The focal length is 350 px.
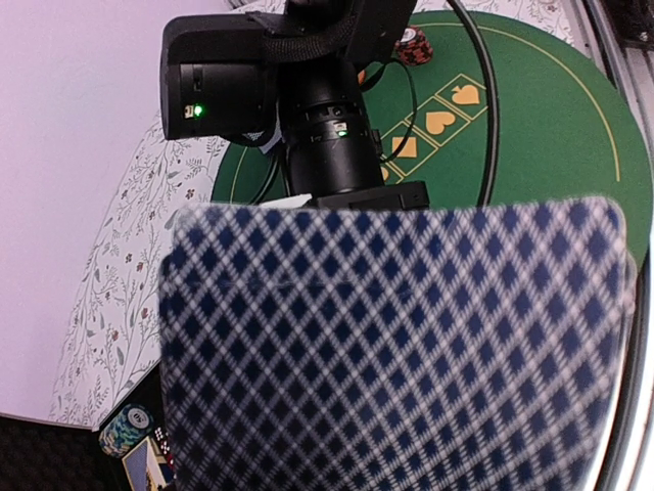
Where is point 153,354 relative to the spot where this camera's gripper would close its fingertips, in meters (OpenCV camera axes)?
(-0.208, 0.086, 0.280)

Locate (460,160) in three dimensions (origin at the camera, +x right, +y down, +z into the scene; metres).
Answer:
(0.124, -0.074, 0.296)

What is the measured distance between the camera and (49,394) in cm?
45.3

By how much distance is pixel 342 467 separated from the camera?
44 mm

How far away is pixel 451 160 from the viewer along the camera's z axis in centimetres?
30.0

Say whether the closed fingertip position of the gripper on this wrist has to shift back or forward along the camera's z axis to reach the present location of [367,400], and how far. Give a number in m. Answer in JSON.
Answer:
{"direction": "back", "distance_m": 0.049}

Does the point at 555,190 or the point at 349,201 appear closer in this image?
the point at 349,201

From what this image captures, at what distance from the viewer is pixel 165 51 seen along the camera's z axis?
14.7 centimetres

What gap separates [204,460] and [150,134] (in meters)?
0.665

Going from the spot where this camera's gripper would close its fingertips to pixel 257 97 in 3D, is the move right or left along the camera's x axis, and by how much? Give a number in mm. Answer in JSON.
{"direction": "left", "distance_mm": 37}

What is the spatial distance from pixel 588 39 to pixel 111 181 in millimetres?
762

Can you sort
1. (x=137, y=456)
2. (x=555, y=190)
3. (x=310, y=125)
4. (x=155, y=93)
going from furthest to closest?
(x=155, y=93) > (x=137, y=456) > (x=555, y=190) > (x=310, y=125)

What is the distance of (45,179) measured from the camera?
44.2cm

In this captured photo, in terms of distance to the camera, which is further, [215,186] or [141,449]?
[215,186]

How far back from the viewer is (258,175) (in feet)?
1.310

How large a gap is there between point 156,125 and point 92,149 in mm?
133

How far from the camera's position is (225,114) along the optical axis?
17.3 cm

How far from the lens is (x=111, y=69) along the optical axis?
509 mm

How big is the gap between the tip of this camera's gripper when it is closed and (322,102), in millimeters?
161

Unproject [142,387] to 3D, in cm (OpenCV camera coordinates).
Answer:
(-20.0, 16.1, 32.5)

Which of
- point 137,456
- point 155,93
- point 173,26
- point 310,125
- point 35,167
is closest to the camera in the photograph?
point 173,26

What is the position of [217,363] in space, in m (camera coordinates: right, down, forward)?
(-0.015, 0.017, 0.045)

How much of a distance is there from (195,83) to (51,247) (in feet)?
1.672

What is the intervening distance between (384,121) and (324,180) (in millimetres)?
197

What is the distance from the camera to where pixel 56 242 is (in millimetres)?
473

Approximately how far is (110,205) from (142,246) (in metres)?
0.173
